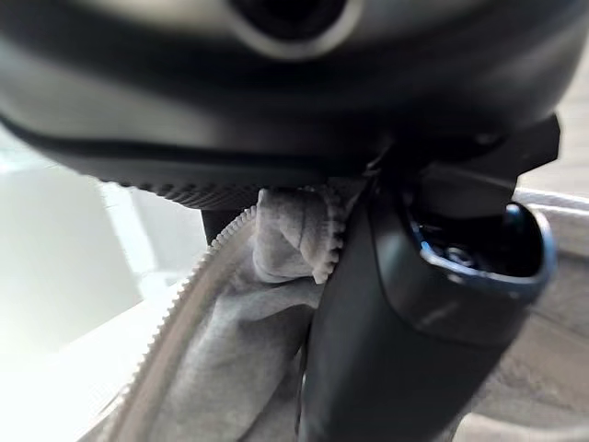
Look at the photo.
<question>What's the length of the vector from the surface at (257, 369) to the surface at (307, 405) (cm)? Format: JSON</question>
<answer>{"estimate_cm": 2.2}</answer>
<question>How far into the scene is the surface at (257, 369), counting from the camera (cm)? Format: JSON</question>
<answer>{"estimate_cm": 10.1}</answer>
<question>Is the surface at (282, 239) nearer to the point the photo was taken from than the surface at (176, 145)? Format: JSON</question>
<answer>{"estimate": false}</answer>
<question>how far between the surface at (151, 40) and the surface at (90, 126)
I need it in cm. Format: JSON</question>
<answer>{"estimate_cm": 2.2}</answer>
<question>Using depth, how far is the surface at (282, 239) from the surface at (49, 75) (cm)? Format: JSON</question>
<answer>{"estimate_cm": 5.7}</answer>
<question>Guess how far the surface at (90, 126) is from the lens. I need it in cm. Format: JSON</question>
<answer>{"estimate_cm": 5.4}</answer>
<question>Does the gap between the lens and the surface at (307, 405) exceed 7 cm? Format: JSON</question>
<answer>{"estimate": true}</answer>
